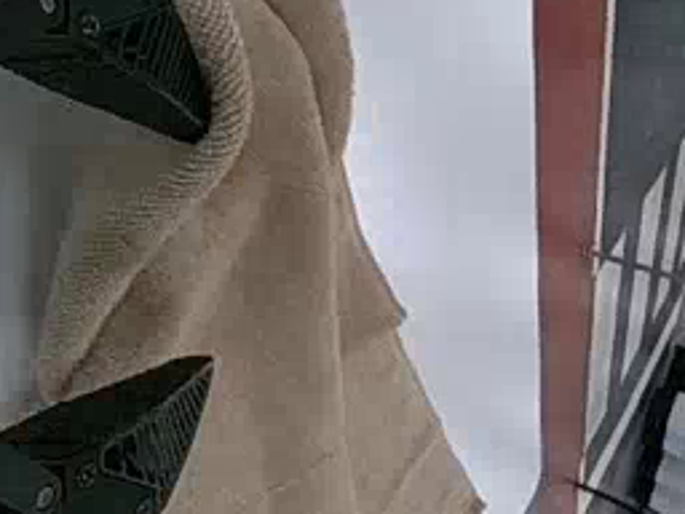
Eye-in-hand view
When you look at this picture and think about how far things are from the camera, which would you say is nearer, the spot at pixel <231, 218> or the spot at pixel <386, 437>? -> The spot at pixel <231, 218>
Which has more distance from the camera: the spot at pixel <611, 426> or the spot at pixel <573, 389>? -> The spot at pixel <611, 426>
What depth does the camera see the spot at pixel <614, 392> at in cm? Roughly is fine. -> 533 centimeters
Estimate depth: the spot at pixel <317, 234>. Report lengths in cm. Roughly is fine. -> 31 centimeters
Straight-line distance, the spot at pixel <119, 370> to the spot at pixel <611, 426> in cm? Roughly is fine. -> 644 centimeters
Tell me the distance between the spot at pixel <386, 437> and the spot at pixel <614, 392>. Report lengths in cm. Roughly is fine. -> 564 centimeters
In this image, is the spot at pixel <119, 370> over 10 centimeters away from the camera? (yes/no) -> Yes
What's the length of the vector from the spot at pixel <317, 234> to the spot at pixel <231, 218> in cm? Roughly is fine. -> 5 centimeters
